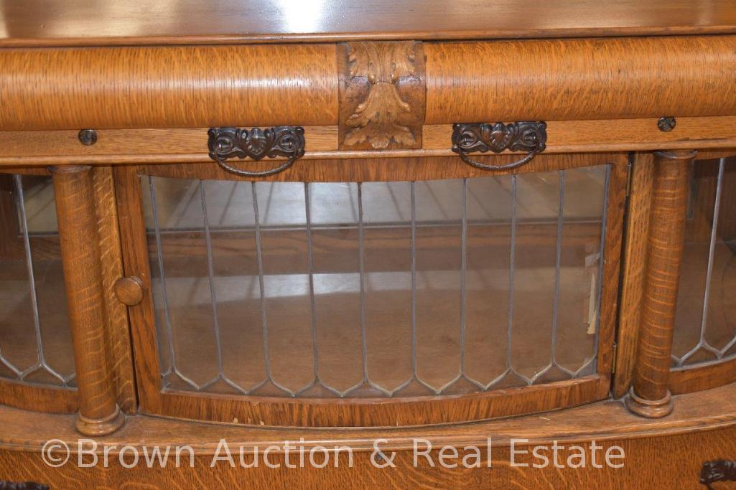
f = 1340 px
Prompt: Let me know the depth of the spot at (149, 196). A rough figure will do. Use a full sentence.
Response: The camera sees the spot at (149, 196) at a depth of 1.6m.

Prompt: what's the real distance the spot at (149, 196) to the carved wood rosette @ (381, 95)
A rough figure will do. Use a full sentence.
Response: The spot at (149, 196) and the carved wood rosette @ (381, 95) are 0.3m apart.

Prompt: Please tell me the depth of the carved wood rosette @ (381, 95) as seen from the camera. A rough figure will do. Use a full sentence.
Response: The z-distance from the camera to the carved wood rosette @ (381, 95) is 1.5m.

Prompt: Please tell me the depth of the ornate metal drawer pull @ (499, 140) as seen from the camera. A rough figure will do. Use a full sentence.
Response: The range from the camera to the ornate metal drawer pull @ (499, 140) is 1.5m.

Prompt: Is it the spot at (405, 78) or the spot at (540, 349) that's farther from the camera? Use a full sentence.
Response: Of the two, the spot at (405, 78) and the spot at (540, 349), the farther is the spot at (540, 349).

